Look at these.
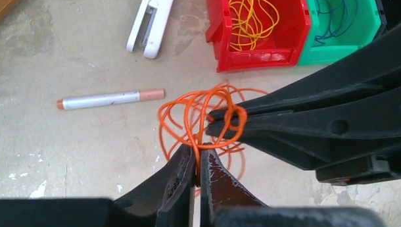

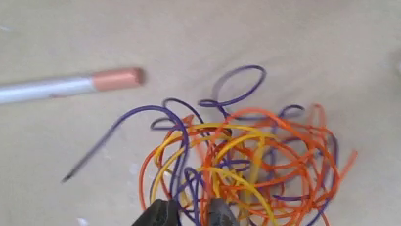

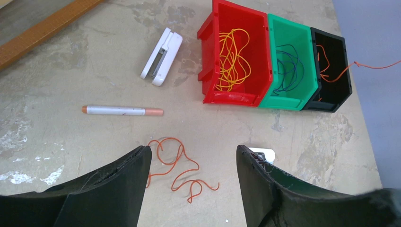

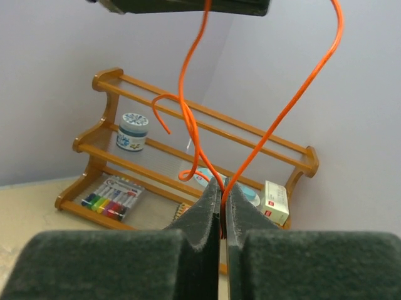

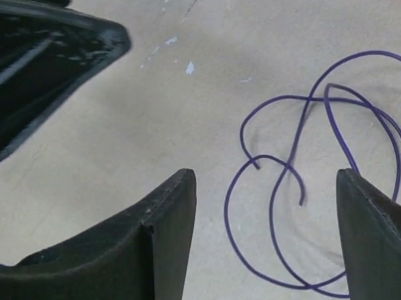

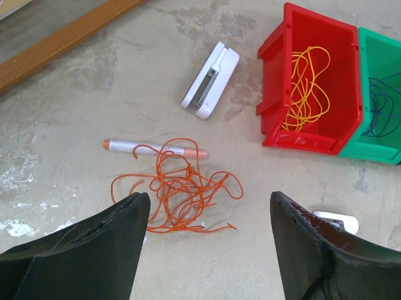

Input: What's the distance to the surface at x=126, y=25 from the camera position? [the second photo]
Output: Roughly 29.2 centimeters
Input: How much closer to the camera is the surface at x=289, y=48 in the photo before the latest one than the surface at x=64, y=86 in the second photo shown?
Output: 5.4 centimeters
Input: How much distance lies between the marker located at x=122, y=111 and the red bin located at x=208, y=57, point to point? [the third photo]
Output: Roughly 17.7 centimeters
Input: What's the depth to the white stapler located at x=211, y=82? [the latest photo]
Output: Roughly 34.6 centimeters
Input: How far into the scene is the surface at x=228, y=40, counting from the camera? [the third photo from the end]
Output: Roughly 80.8 centimeters
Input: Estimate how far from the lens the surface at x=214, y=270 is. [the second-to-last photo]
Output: Roughly 26.4 centimeters
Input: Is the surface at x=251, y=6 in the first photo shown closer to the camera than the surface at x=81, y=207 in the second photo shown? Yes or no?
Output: No
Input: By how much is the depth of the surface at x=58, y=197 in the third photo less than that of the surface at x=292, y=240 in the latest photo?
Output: 4.7 centimeters
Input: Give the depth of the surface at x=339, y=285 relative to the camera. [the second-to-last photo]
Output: Roughly 23.1 centimeters
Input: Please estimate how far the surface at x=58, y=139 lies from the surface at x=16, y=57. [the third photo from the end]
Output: Roughly 21.0 centimeters
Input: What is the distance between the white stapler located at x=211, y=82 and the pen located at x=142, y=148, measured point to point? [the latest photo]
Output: Roughly 12.1 centimeters
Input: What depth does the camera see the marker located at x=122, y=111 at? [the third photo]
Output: Roughly 32.6 centimeters
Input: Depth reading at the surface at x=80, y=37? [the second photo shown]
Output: Roughly 29.9 centimeters
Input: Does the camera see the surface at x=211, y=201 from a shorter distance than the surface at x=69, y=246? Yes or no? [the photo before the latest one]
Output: No
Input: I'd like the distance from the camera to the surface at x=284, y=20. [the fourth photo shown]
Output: Roughly 66.1 centimeters
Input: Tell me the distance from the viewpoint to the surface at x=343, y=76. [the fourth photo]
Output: Roughly 55.9 centimeters
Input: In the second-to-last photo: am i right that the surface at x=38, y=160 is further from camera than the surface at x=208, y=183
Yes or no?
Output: Yes
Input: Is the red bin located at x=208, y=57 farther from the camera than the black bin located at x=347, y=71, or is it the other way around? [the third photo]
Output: The black bin
